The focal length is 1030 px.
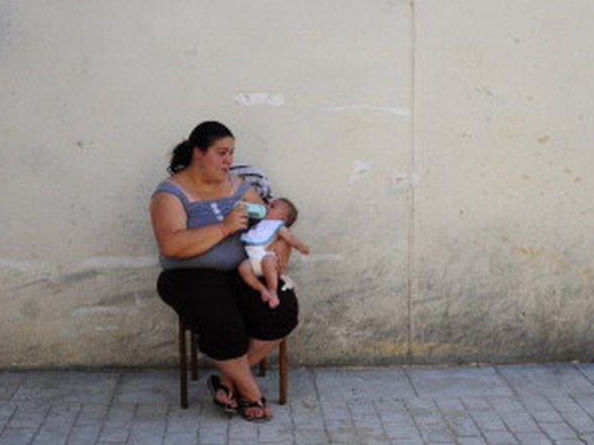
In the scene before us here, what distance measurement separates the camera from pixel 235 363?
5.04 metres

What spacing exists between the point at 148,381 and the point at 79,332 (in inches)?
19.0

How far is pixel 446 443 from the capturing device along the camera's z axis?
4812 mm

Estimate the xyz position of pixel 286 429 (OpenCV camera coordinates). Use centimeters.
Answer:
(-5, 100, 496)

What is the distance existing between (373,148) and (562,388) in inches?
64.6

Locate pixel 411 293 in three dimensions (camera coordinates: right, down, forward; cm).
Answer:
(64, 40, 580)

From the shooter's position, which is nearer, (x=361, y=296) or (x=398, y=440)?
(x=398, y=440)

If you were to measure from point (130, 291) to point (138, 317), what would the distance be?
0.16 meters

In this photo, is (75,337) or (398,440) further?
(75,337)

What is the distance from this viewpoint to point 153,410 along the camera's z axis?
5214 mm

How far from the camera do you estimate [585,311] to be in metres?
5.91

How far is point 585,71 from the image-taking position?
566 cm

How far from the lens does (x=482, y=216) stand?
18.9 feet

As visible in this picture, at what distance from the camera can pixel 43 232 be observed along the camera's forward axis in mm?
5588

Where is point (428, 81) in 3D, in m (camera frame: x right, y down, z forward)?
(0.71, -0.76, 5.59)

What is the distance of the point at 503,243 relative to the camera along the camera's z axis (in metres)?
5.79

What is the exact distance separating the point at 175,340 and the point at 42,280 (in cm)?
81

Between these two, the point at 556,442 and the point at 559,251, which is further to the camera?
the point at 559,251

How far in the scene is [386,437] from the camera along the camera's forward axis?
4.87m

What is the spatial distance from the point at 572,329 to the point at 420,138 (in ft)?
4.70

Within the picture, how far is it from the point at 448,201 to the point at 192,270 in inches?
59.8
